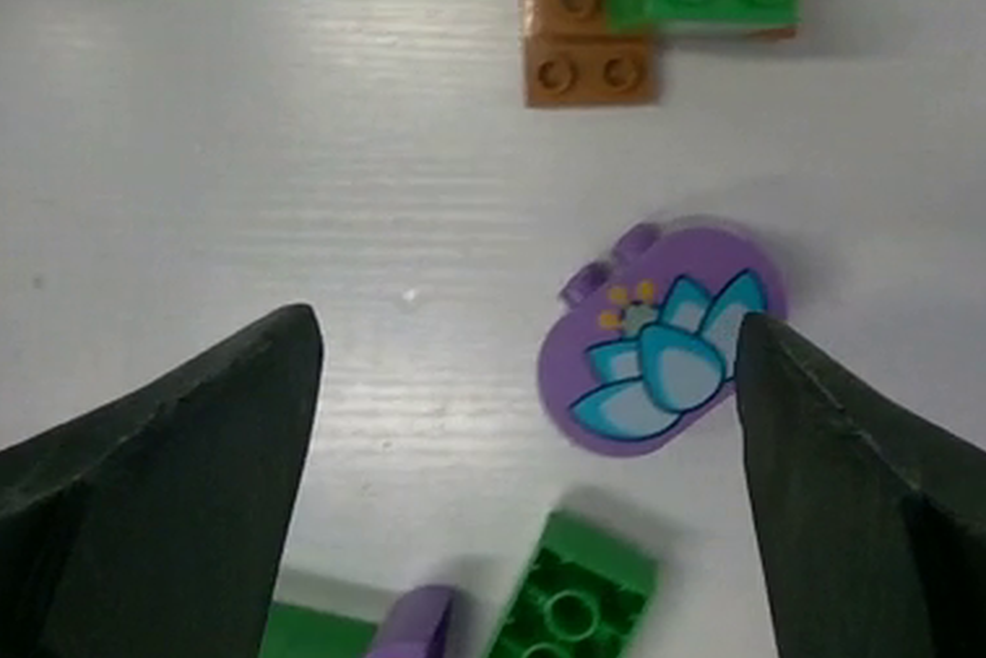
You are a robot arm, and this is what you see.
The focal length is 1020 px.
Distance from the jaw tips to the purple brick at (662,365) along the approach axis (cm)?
4.2 centimeters
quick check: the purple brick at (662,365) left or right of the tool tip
right
